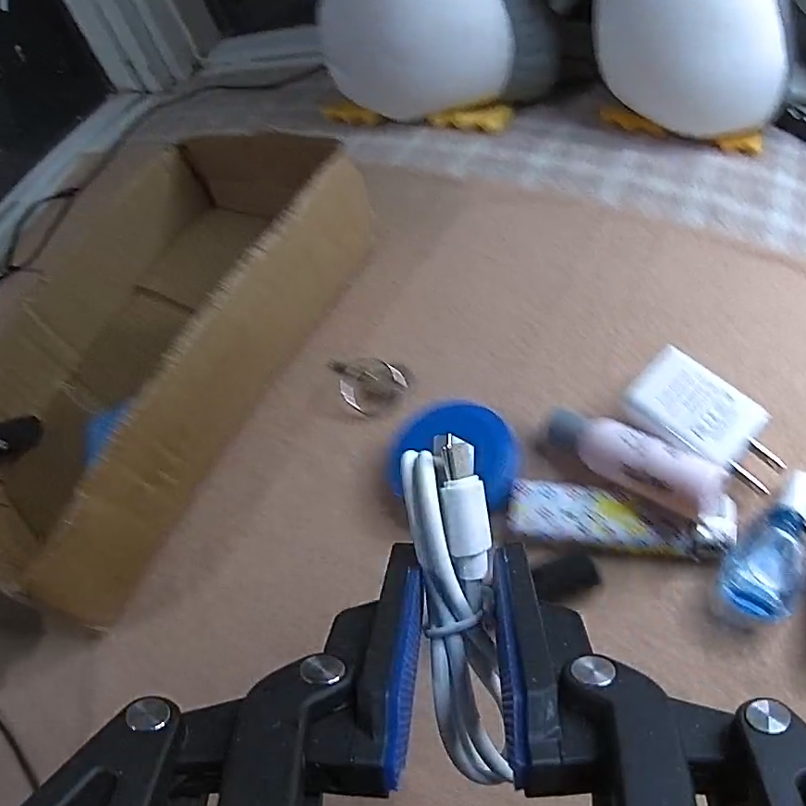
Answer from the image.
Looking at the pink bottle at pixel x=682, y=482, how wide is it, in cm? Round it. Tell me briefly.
The pink bottle at pixel x=682, y=482 measures 2 cm across.
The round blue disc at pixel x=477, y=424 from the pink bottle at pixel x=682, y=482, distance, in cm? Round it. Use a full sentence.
The Euclidean distance from the round blue disc at pixel x=477, y=424 to the pink bottle at pixel x=682, y=482 measures 8 cm.
